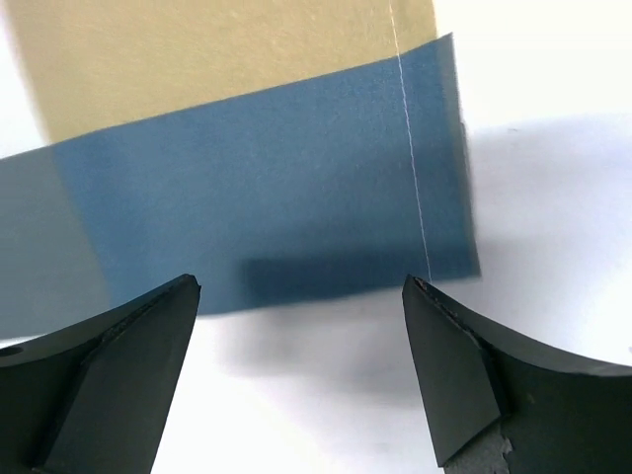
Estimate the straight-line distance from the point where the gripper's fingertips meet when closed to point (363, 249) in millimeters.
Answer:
44

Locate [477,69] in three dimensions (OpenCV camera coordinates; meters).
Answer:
(0.063, -0.068, 0.151)

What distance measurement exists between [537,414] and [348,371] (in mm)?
147

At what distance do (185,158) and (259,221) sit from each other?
0.05 meters

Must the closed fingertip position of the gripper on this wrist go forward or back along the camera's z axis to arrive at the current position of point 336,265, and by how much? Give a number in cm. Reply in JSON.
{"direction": "forward", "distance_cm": 3.5}

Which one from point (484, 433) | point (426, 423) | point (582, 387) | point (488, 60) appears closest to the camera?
point (582, 387)

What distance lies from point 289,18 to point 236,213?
0.09 meters

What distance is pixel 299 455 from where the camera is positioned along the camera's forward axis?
224mm

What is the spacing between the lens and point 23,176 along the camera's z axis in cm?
20.7

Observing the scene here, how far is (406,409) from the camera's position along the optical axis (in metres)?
0.20

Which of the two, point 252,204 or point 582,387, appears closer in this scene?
point 582,387

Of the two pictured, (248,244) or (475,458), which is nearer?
(475,458)

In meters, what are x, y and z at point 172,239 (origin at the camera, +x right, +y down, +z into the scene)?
(-0.074, -0.002, 0.198)

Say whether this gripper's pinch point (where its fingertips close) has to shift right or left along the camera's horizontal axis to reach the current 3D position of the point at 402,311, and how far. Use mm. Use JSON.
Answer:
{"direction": "right", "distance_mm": 48}

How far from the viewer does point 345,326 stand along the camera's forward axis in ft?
0.64

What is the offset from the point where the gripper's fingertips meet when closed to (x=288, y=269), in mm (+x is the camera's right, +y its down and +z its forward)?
(-7, -4, 41)

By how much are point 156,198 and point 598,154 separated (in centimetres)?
19.7

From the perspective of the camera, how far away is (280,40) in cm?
16.2

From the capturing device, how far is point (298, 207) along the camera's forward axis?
7.10 inches

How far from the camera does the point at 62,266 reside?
21.8cm

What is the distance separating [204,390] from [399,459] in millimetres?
116

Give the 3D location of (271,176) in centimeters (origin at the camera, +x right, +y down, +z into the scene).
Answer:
(-2.1, -3.1, 17.9)

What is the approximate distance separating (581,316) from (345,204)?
0.12 m

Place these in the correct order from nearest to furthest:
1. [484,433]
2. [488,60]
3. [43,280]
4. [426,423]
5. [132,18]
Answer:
[484,433], [488,60], [132,18], [426,423], [43,280]

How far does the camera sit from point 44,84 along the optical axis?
18.9 centimetres

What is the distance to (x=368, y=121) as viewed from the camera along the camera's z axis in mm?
164

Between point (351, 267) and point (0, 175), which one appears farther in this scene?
point (0, 175)
